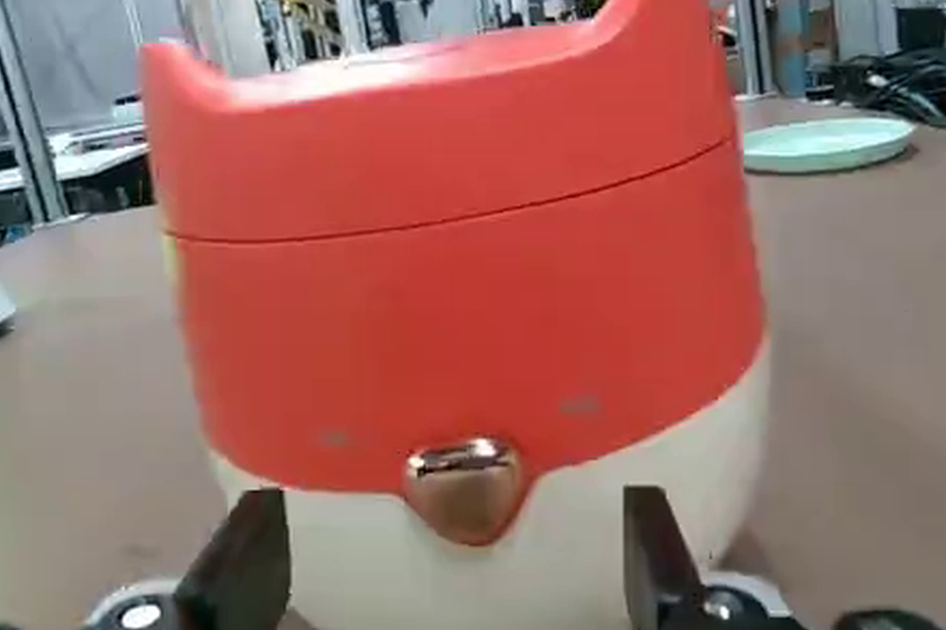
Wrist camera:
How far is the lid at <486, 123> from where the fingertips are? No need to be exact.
8 cm
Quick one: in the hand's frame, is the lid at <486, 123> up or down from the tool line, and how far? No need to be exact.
7 cm up
